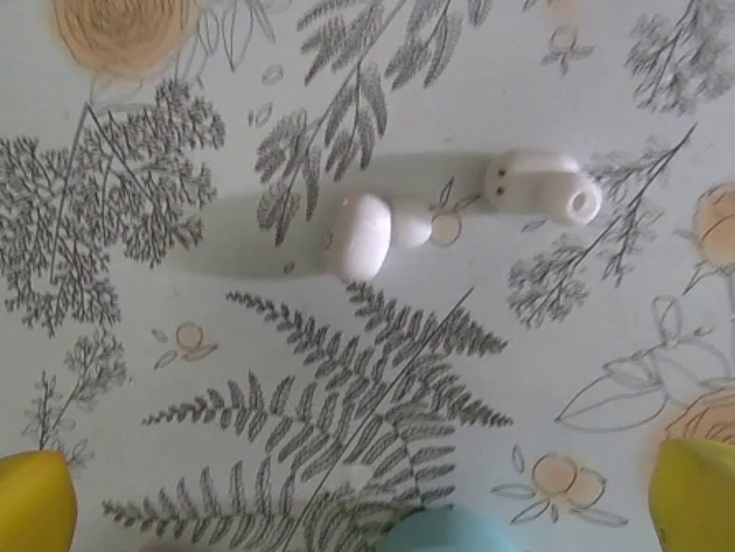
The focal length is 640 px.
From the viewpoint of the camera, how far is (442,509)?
6.54 inches

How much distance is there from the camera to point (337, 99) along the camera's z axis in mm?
159

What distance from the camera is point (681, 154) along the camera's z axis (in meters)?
0.149

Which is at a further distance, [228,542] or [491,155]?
[228,542]

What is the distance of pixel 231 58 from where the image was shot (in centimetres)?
16.1

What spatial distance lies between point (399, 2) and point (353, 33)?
1.3cm

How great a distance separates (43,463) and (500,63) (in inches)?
4.97

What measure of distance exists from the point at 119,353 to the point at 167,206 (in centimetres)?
4.3

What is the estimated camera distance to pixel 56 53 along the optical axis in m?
0.168

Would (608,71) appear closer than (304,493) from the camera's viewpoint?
Yes

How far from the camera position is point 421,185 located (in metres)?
0.159

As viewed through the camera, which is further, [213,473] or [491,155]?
[213,473]

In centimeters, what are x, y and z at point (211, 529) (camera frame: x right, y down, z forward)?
(-4.3, 6.9, 17.8)

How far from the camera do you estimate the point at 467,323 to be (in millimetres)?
161

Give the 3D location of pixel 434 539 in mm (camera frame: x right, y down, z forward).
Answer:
(15, 60, 150)

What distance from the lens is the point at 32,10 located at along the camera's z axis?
0.167 metres

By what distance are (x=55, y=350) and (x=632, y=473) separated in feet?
0.510
